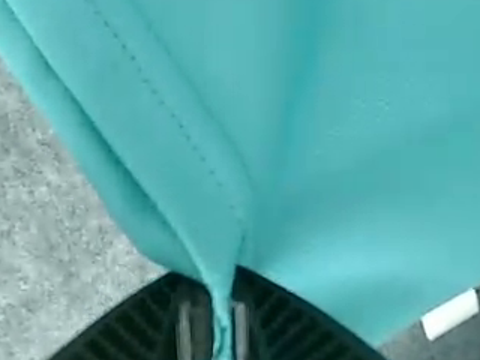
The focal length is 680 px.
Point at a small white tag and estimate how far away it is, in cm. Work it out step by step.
Pixel: (434, 330)
Endpoints: (424, 330), (477, 298)
Size in the image = sqrt((477 - 424)**2 + (330 - 298)**2) = 62 px
Actual size ~ 1.9 cm
Distance = focal length * actual size / size in the image = 680 * 1.9 / 62 = 20.8 cm
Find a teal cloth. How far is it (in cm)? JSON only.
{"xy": [357, 56], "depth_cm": 16.4}
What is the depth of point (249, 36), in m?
0.156
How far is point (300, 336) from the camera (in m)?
0.108
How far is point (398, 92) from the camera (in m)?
0.169
